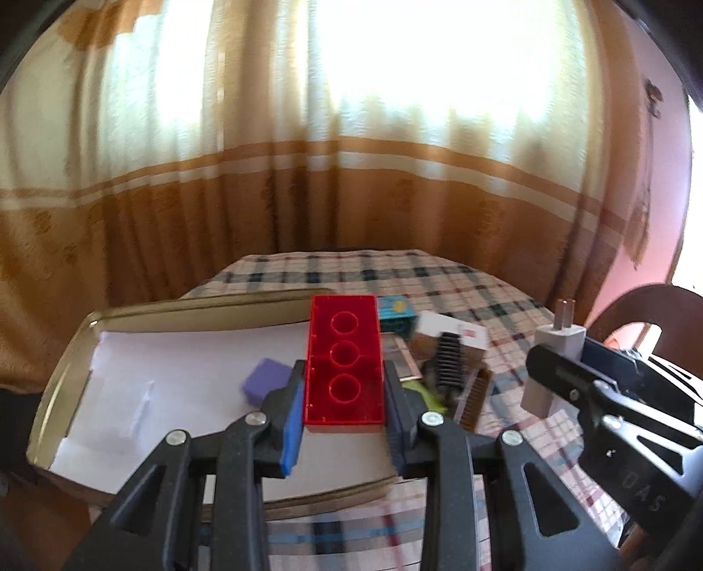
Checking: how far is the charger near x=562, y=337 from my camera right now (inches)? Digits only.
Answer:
3.9
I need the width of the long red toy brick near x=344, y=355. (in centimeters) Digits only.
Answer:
3.1
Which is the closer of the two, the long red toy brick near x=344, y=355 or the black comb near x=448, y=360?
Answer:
long red toy brick
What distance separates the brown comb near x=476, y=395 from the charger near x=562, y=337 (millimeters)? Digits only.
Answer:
127
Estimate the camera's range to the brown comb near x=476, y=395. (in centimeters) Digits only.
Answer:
20.7
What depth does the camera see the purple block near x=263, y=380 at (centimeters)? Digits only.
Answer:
19.8
